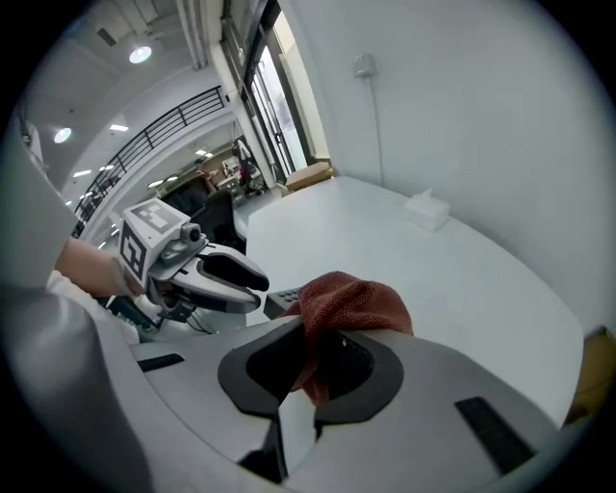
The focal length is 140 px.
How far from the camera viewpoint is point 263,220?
63.4 cm

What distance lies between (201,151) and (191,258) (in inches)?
196.42

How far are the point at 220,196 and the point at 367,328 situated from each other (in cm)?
92.6

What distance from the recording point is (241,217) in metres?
2.773

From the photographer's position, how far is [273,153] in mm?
2550

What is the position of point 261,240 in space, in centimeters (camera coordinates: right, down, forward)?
(-19.0, -1.5, 50.9)

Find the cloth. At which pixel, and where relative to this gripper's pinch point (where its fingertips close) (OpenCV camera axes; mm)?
[351, 303], offset (32, -13, -15)

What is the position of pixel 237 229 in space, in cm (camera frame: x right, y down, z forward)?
(-57.4, -11.0, 101.5)

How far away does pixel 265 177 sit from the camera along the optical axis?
132.27 inches

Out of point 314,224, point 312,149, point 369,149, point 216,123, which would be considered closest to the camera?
point 314,224

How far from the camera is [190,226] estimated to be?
0.511 feet

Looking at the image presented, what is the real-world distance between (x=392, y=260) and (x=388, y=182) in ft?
1.467

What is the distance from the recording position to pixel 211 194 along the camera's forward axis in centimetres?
69.5

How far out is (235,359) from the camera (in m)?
0.047

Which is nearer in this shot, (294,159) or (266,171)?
(294,159)

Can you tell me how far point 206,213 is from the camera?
2.247 ft

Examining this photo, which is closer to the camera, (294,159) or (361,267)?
(361,267)

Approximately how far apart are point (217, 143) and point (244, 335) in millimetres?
4966
